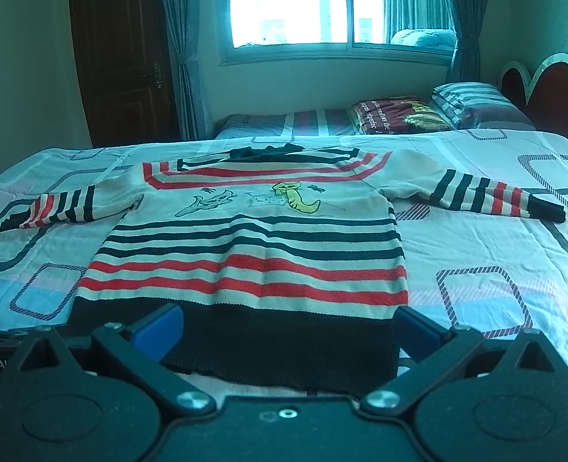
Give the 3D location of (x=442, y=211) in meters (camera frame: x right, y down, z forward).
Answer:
(0.259, -0.032, 0.484)

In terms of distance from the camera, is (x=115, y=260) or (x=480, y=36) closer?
(x=115, y=260)

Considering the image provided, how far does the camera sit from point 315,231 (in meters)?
0.455

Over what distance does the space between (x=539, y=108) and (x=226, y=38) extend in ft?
6.687

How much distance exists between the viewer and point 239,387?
0.880ft

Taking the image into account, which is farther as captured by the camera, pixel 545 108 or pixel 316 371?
pixel 545 108

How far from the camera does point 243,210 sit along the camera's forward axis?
1.665 ft

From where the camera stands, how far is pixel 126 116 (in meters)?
2.145

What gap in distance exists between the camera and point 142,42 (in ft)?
6.019

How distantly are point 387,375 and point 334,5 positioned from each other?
90.39 inches

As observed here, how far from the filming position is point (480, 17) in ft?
4.971

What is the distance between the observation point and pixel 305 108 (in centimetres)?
209.9

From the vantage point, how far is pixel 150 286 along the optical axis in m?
0.377

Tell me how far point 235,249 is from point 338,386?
8.57 inches

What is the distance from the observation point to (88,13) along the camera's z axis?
166.5cm

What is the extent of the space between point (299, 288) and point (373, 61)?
201.7cm

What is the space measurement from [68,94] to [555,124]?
3.235 meters

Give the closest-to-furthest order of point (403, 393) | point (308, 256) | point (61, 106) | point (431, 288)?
point (403, 393)
point (431, 288)
point (308, 256)
point (61, 106)

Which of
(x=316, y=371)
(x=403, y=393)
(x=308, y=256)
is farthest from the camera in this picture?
(x=308, y=256)

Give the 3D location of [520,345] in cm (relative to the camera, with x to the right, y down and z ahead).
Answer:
(6.7, 3.2, 7.0)

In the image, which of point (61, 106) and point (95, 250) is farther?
point (61, 106)

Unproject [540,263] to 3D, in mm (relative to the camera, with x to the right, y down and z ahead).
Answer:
(368, 45, 357)

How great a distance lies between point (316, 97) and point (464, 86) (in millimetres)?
982
